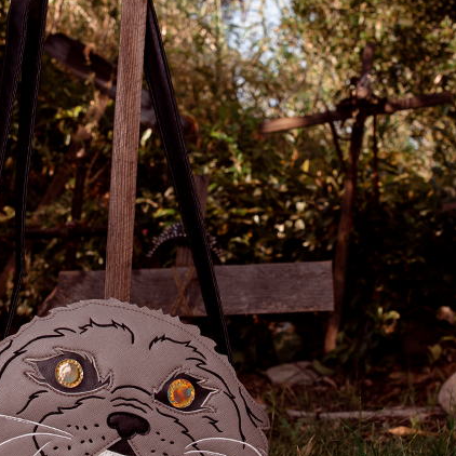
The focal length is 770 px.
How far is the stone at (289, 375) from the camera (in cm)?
411.7
